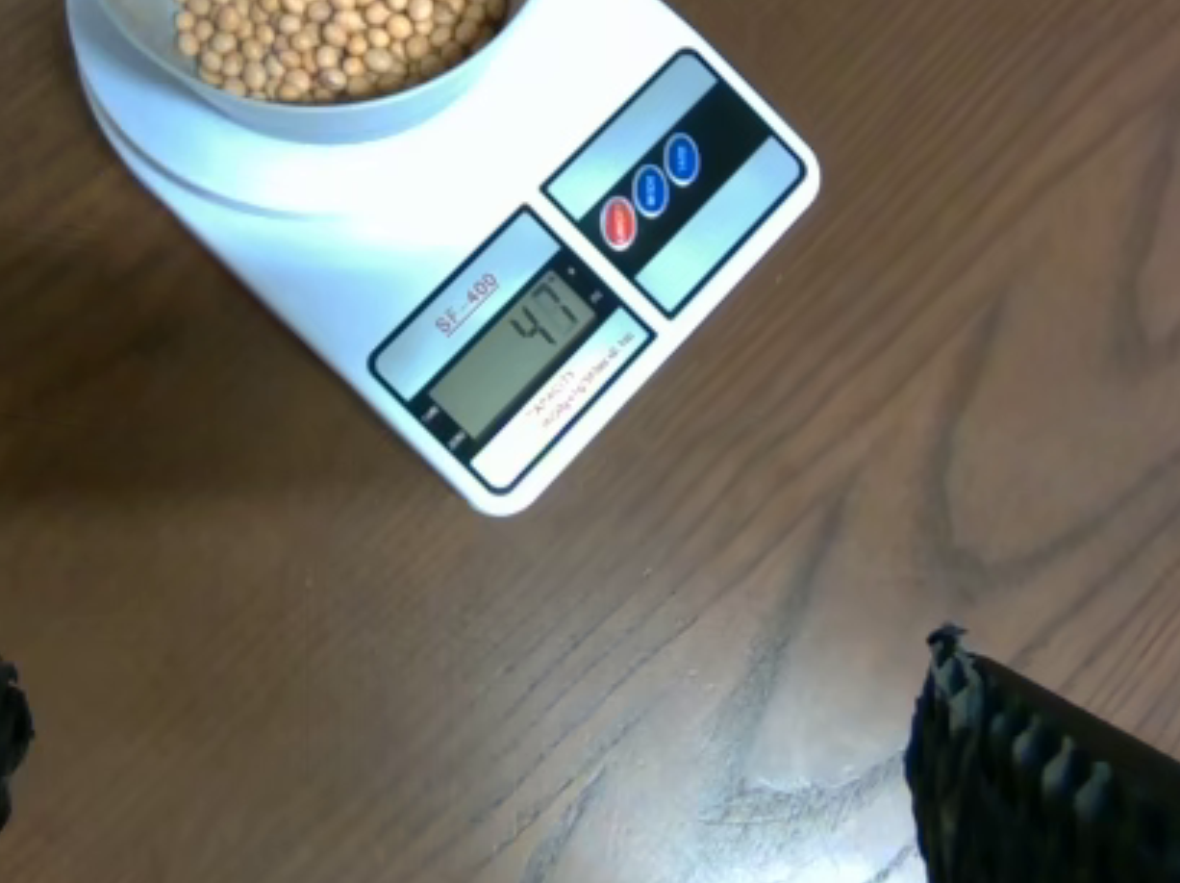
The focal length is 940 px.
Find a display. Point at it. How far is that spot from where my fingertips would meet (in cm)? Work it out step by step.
Where the fingertips would meet: at (466, 704), depth ≈ 9.5 cm
Display: at (546, 318), depth ≈ 27.2 cm
Forward = object depth − fingertip depth = 27.2 − 9.5 = 17.7 cm
Right of the fingertips ≈ 2.1 cm
Down from the fingertips ≈ -4.9 cm
Distance = √(forward² + right² + down²) = √(17.7² + 2.1² + (-4.9)²) = 18.5 cm
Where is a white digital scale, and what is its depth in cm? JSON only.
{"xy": [497, 255], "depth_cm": 27.2}
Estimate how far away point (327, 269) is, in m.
0.27
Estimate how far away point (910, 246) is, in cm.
30.3
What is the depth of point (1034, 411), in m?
0.29
